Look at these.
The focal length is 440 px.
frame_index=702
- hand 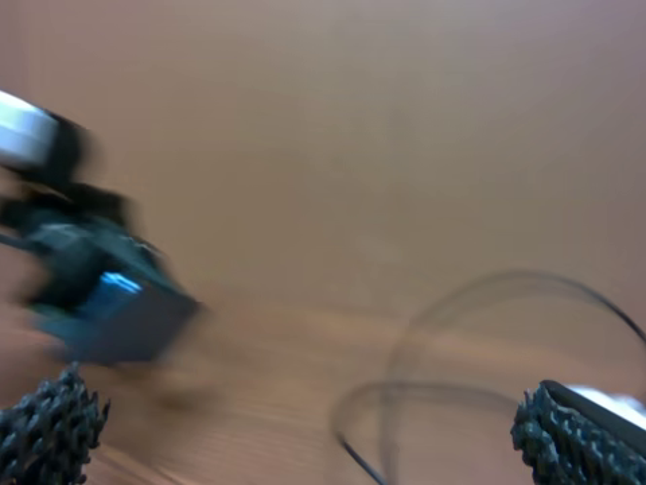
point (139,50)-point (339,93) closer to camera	point (339,93)
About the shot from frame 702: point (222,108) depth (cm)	71
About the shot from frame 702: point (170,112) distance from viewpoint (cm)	75
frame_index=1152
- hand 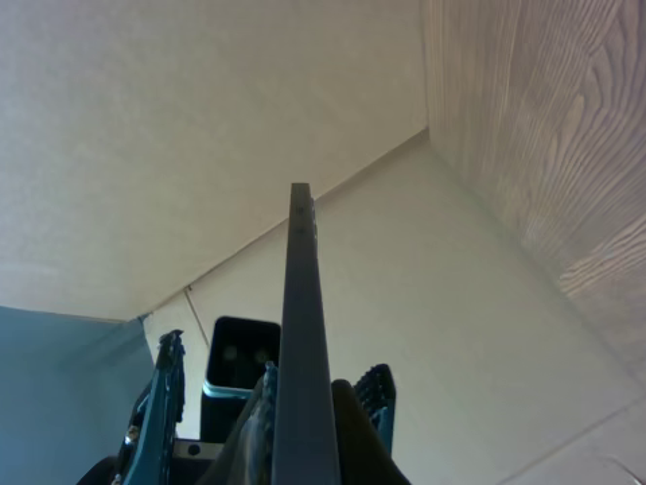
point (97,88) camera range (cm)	43
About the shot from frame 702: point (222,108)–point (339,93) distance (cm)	20
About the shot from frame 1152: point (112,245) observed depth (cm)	66
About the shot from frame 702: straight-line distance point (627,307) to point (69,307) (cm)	63
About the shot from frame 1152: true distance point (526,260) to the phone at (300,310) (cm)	84
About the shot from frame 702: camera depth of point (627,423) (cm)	7
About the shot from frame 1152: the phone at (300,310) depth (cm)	9
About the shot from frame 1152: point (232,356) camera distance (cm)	24
